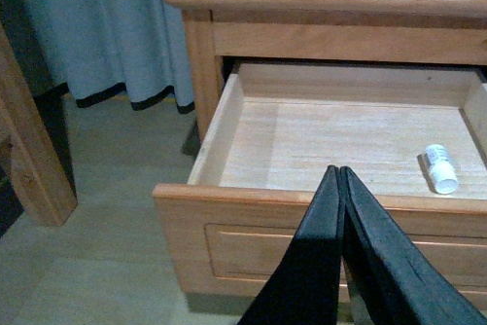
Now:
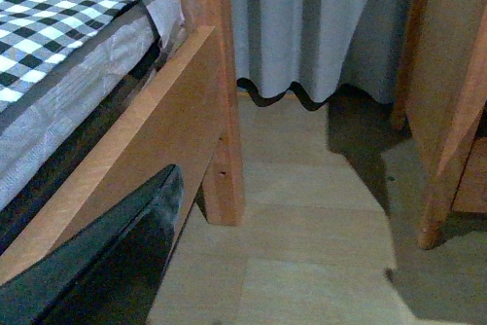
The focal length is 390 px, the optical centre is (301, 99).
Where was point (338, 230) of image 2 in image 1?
hidden
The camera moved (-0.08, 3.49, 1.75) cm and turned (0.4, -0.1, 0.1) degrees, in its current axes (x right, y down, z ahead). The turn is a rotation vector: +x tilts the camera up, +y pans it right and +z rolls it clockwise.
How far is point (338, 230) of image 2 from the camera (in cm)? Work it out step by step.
Match in image 1: hidden, so can't triangulate
Depth by eye ~ 70.0 cm
